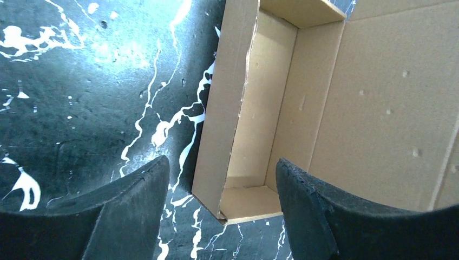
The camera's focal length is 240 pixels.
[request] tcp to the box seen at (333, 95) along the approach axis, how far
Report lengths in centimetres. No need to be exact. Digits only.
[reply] 7
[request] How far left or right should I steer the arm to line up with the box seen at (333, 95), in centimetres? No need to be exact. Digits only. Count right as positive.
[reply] 10
